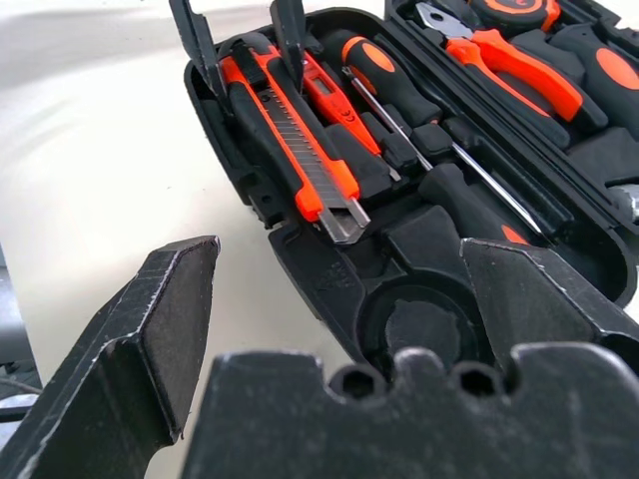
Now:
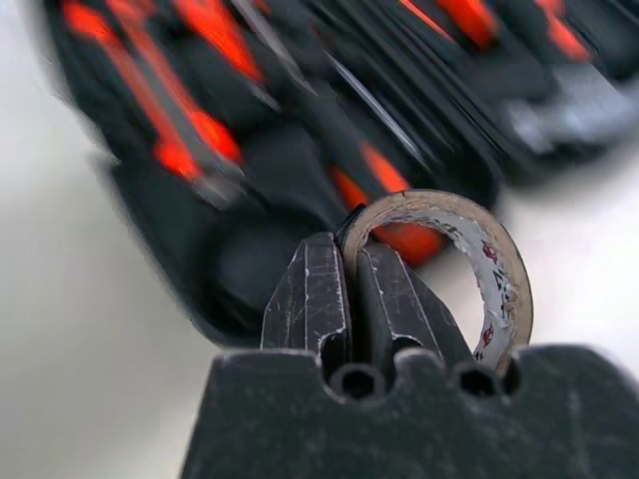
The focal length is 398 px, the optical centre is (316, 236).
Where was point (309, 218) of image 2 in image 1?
[456, 285]
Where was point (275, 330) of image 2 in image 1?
on the gripper
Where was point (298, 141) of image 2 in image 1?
[435, 214]
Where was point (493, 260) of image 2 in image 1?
out of view
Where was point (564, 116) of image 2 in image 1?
out of view
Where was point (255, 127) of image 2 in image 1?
[387, 200]
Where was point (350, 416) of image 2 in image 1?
on the gripper
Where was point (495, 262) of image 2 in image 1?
out of view
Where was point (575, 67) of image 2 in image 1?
out of view
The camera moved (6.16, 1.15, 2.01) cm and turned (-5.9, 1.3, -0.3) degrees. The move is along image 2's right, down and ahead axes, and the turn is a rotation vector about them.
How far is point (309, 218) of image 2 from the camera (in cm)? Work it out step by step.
Match in image 1: (456, 285)
Lens distortion: small
Without the rotation = (456, 285) rotated by (5.9, -1.3, 0.3) degrees = (445, 244)
Shift in x = 445 - 309 = 136 px
Pixels from centre = 445 - 316 = 129 px
Depth = (focal length × move right - pixels from centre × move ahead) / shift = (398 × 6.16 - 129 × 2.01) / 136 = (2451.68 - 259.29) / 136 = 2192.39 / 136 = 16.1 cm
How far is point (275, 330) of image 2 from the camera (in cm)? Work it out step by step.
Match in image 1: it moves with the camera, so can't triangulate
Depth ≈ 7.1 cm
